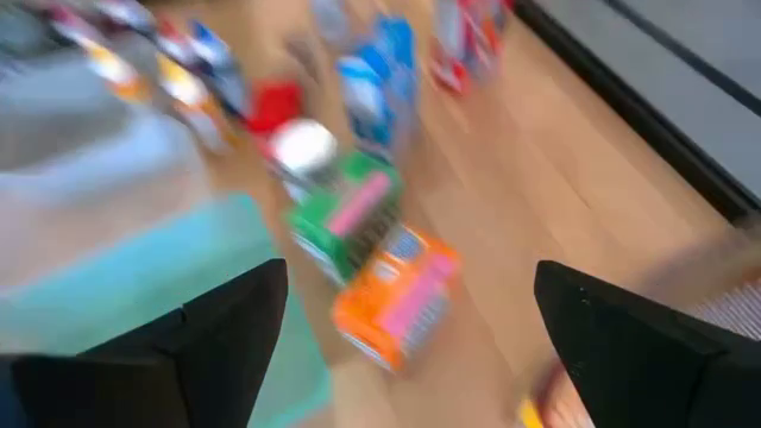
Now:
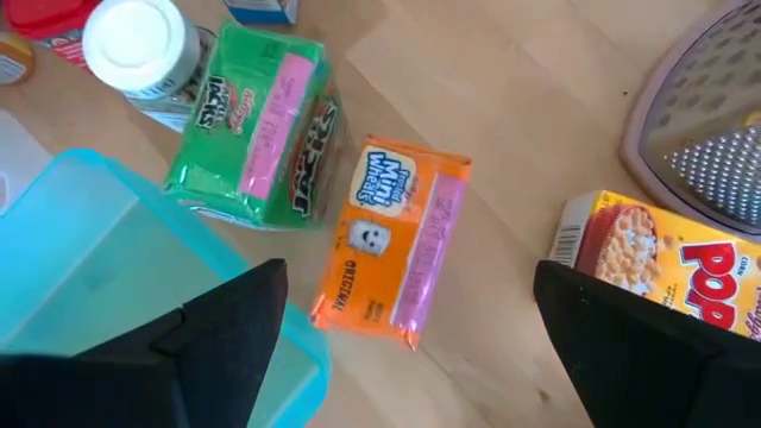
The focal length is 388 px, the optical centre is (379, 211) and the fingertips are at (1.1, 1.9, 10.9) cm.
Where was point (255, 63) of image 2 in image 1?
[358, 170]
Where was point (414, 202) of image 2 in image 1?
[418, 262]
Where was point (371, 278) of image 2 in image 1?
[377, 294]
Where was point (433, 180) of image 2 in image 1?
[433, 253]
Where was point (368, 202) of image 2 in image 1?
[391, 253]
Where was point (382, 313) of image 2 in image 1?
[375, 315]
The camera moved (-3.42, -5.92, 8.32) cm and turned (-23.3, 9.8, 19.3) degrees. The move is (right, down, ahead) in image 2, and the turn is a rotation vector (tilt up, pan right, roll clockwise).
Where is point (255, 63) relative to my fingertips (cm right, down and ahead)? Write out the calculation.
In image 1: (358, 170)
Lens distortion: small
Without the rotation = (358, 170) rotated by (23.3, -9.8, -19.3) degrees = (239, 16)
Parallax in y = 16 - 63 = -47 px
Pixels from centre = 16 - 211 = -195 px
Depth = (focal length * move down - pixels from centre * move ahead) / parallax = (388 * (-5.92) - (-195) * 8.32) / (-47) = (-2296.96 - (-1622.4)) / (-47) = -674.56 / (-47) = 14.4 cm
Right of the camera = (x - centre x) * depth / focal length = (255 - 379) * 14.4 / 388 = -4.6 cm
Down from the camera = (y - centre y) * depth / focal length = (63 - 211) * 14.4 / 388 = -5.5 cm
Offset = (right, down, depth) - fingertips = (-4.6, -5.5, 14.4) - (1.1, 1.9, 10.9) = (-5.7, -7.4, 3.5) cm
Between the fingers? no
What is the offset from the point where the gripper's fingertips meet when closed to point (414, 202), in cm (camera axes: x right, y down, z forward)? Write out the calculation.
In image 1: (418, 262)
Lens distortion: small
Without the rotation = (418, 262) rotated by (23.3, -9.8, -19.3) degrees = (340, 99)
Parallax in y = 99 - 202 = -103 px
Pixels from centre = 99 - 211 = -112 px
Depth = (focal length * move down - pixels from centre * move ahead) / parallax = (388 * (-5.92) - (-112) * 8.32) / (-103) = (-2296.96 - (-931.84)) / (-103) = -1365.12 / (-103) = 13.3 cm
Right of the camera = (x - centre x) * depth / focal length = (414 - 379) * 13.3 / 388 = 1.2 cm
Down from the camera = (y - centre y) * depth / focal length = (202 - 211) * 13.3 / 388 = -0.3 cm
Offset = (right, down, depth) - fingertips = (1.2, -0.3, 13.3) - (1.1, 1.9, 10.9) = (0.1, -2.2, 2.4) cm
Between the fingers? no
